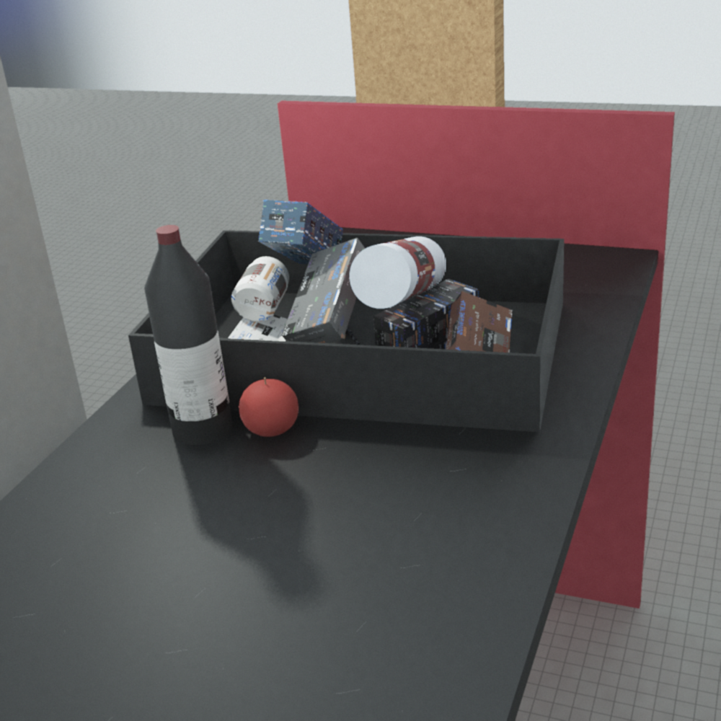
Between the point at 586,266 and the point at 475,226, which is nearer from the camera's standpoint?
the point at 586,266

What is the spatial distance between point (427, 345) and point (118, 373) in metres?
2.124

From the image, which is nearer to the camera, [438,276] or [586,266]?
[438,276]

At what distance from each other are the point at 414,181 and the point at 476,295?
1.595ft

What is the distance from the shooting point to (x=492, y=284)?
5.924 ft

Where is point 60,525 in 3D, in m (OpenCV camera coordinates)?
(-0.386, 0.213, 1.360)

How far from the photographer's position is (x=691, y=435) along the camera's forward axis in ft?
9.728

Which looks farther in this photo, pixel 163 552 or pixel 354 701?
pixel 163 552

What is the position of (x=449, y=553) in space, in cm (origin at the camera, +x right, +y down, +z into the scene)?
(10.6, 22.9, 125.4)

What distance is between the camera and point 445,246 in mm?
1792

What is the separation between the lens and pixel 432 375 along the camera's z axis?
1.460 meters

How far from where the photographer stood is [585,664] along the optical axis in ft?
7.386

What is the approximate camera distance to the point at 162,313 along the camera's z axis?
140.4cm

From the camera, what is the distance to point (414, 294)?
1.534 m

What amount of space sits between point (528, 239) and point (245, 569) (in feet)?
2.581

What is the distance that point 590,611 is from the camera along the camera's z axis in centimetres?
238.8

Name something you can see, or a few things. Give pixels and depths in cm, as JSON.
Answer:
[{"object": "jar", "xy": [260, 289], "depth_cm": 164.7}, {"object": "bottle", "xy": [187, 343], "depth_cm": 142.3}]

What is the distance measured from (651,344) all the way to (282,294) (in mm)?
785
